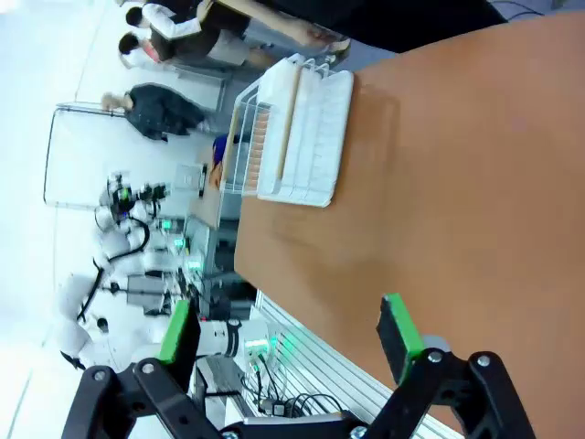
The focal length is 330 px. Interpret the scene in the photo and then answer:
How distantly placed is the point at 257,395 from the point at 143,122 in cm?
267.4

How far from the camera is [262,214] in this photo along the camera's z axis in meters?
1.078

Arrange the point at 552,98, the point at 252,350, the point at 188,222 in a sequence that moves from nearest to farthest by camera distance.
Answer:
the point at 552,98 < the point at 252,350 < the point at 188,222

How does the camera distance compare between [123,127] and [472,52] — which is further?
[123,127]

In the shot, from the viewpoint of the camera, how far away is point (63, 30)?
301.6 cm

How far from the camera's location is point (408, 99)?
21.64 inches

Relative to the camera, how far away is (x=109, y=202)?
100.7 cm

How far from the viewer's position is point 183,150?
3.288 m

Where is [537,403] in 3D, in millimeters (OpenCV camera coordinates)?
(292, 213, 275)

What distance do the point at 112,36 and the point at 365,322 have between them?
4587 mm

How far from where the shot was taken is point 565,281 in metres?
0.284

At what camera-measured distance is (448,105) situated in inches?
18.39

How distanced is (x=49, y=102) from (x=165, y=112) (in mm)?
1837

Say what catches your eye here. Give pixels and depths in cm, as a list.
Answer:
- rack (302, 128): 73.6 cm
- table (457, 183): 44.6 cm

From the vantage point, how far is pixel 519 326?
0.328 m

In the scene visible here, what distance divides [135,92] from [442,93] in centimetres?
288.3

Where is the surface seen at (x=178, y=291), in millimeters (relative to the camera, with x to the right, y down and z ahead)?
(-946, 547, 2612)

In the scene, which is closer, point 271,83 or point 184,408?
point 184,408
